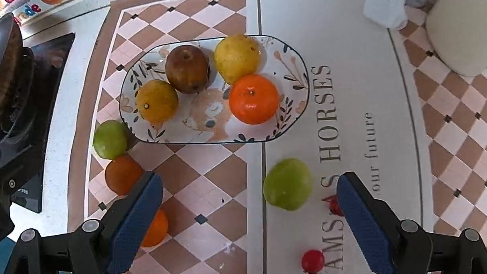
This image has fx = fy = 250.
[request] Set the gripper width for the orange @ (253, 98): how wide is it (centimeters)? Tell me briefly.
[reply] From the image, the width of the orange @ (253, 98) is estimated at 6.2cm.
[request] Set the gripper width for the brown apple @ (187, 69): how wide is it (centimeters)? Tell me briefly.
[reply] From the image, the width of the brown apple @ (187, 69) is estimated at 6.0cm.
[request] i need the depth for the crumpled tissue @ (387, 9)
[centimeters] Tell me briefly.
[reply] The depth of the crumpled tissue @ (387, 9) is 36.6cm.
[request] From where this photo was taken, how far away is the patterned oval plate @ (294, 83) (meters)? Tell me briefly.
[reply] Seen from the camera, the patterned oval plate @ (294, 83) lies at a depth of 0.334m.
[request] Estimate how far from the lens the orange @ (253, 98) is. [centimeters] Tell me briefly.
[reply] The orange @ (253, 98) sits 29.1cm from the camera.
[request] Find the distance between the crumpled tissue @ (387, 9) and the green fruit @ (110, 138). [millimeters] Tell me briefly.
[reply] The real-world distance between the crumpled tissue @ (387, 9) and the green fruit @ (110, 138) is approximately 496mm.
